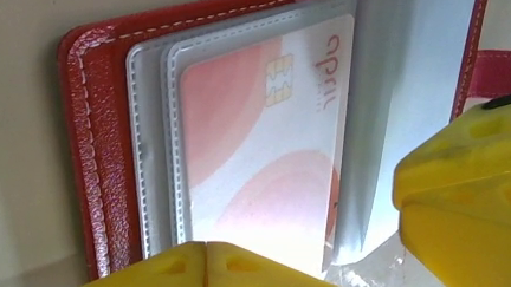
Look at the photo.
Is the robot's tool lined up with the red wallet located at (97, 152), allowing 5 centimetres of error? Yes or no?
=> Yes.
Find the distance between the red wallet located at (97, 152) and the camera. Give it in centimetres.
=> 8.7 centimetres.
